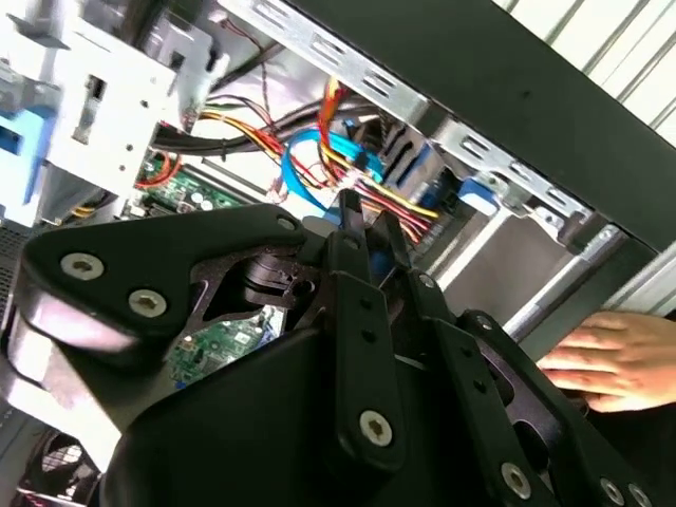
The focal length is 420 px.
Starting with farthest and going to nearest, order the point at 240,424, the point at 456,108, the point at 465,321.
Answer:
the point at 456,108 → the point at 465,321 → the point at 240,424

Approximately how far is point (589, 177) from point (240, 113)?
0.233 metres

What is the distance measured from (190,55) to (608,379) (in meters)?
0.465

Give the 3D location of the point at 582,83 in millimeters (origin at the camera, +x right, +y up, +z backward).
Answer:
(91, 62, -153)

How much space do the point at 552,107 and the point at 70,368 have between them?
6.72 inches

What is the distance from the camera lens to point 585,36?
0.305m

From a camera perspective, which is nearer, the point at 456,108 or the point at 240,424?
the point at 240,424

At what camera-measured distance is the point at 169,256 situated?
0.263ft

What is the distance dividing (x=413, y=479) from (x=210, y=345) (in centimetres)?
38.8

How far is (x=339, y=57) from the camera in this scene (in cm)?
15.0

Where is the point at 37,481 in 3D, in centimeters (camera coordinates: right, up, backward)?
(-23.0, -17.7, -31.9)

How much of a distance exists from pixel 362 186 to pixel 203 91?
0.143 metres

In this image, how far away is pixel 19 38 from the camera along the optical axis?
5.76 inches

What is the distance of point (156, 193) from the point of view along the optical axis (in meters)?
0.338

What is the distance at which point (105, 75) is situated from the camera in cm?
15.7

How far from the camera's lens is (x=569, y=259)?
0.201 meters

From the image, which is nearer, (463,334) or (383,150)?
(463,334)

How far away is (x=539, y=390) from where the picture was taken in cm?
10.1

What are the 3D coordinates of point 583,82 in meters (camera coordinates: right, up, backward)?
(0.091, 0.062, -0.153)

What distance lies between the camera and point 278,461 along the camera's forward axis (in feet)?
0.199

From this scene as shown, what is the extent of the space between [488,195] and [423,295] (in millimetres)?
92

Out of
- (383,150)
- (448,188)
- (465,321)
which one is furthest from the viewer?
(383,150)
